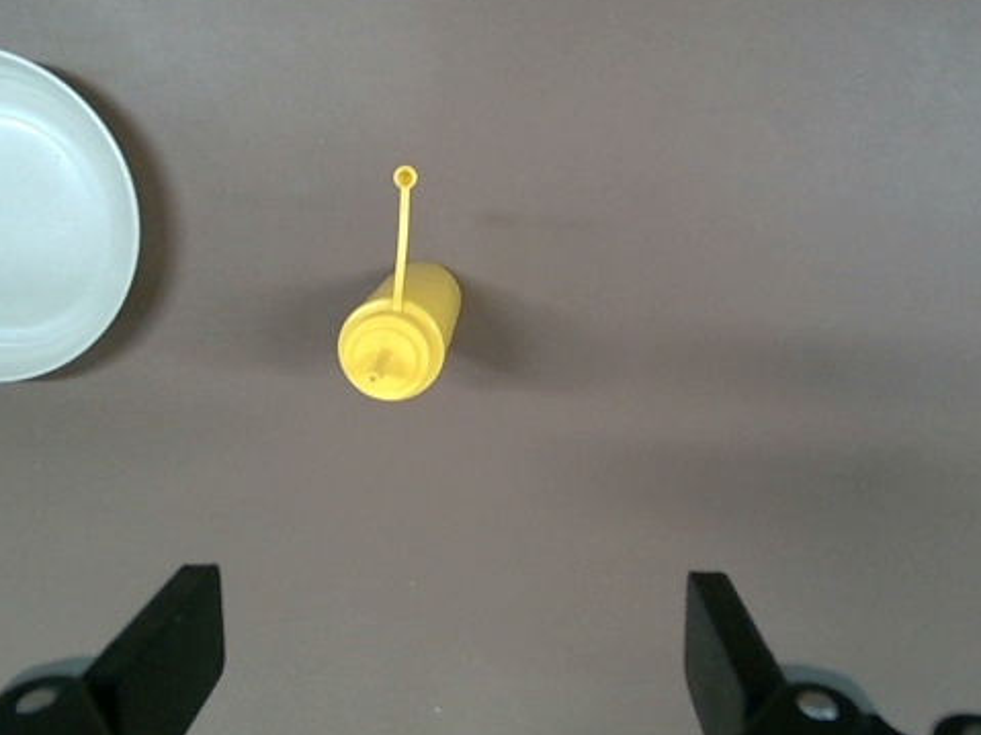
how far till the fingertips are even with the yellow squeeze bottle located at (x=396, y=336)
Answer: Roughly 18.2 centimetres
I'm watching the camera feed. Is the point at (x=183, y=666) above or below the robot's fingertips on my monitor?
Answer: Below
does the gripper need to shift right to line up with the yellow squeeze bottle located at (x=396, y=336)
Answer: No
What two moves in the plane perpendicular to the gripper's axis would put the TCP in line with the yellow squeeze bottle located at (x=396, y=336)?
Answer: 3.8 centimetres to the left, 2.3 centimetres up
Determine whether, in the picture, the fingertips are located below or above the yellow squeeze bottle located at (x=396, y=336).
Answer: Below
